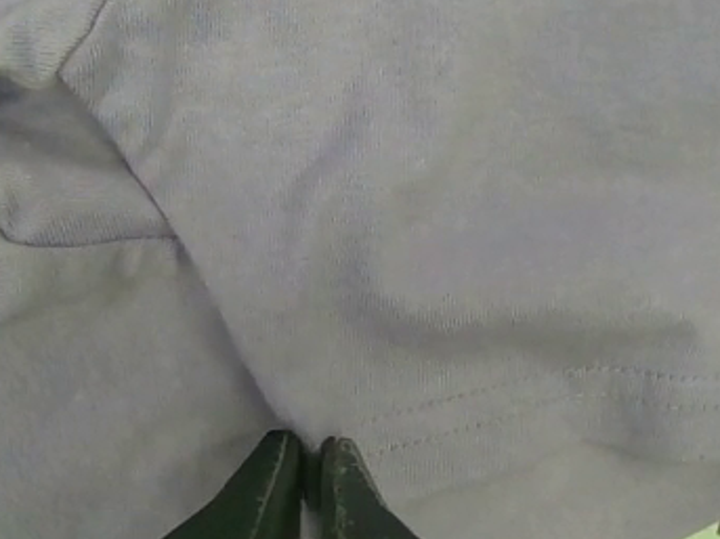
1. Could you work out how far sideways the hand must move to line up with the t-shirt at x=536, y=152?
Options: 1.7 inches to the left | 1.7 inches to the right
1.7 inches to the right
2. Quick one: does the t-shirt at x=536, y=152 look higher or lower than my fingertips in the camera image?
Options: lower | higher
higher
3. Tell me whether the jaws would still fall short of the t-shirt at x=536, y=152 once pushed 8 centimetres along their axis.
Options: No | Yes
No
